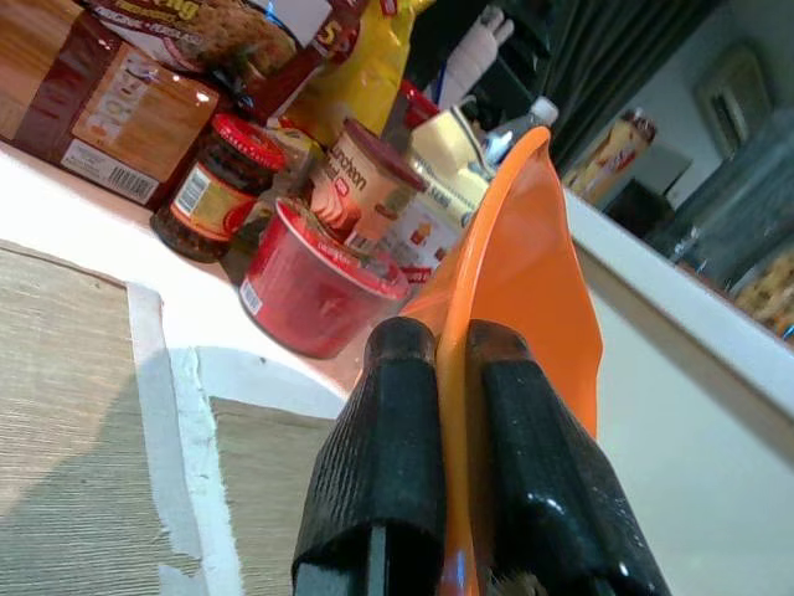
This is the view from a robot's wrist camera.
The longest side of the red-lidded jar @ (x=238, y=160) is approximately 11.9 centimeters.
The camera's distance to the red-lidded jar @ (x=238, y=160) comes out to 37.9 centimeters.
